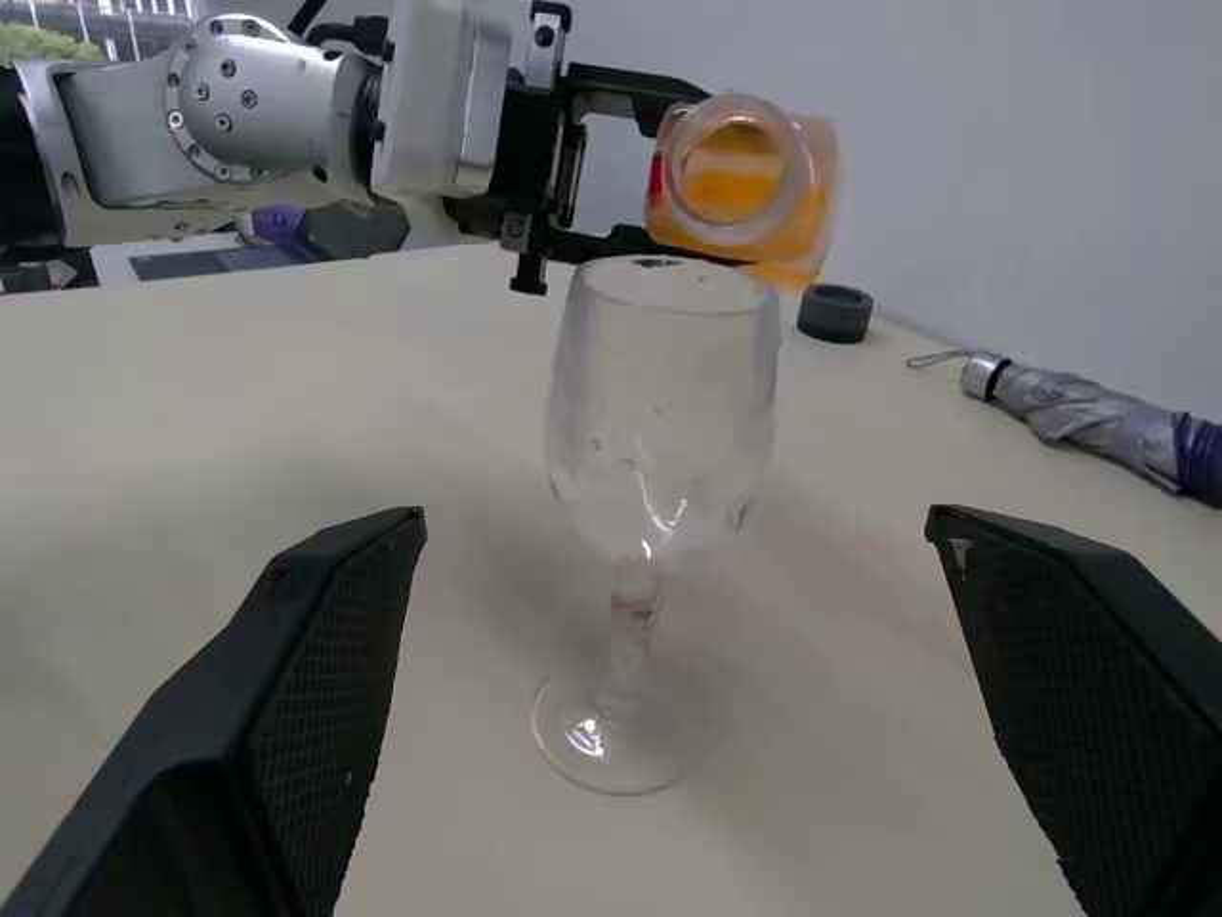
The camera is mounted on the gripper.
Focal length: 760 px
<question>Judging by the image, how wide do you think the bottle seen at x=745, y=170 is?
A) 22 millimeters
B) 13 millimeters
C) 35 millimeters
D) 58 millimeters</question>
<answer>D)</answer>
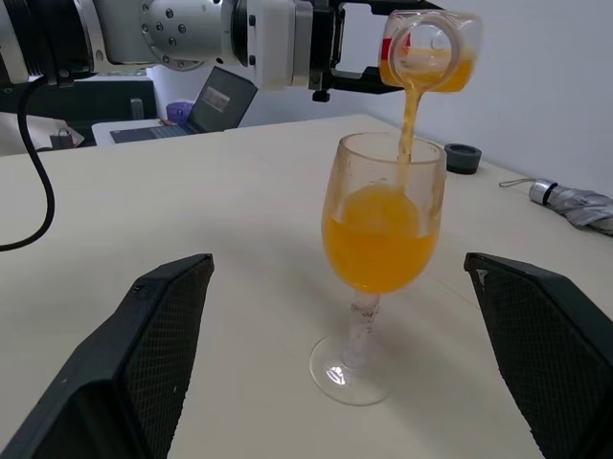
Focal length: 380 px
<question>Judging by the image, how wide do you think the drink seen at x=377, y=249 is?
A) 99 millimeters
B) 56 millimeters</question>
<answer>B)</answer>
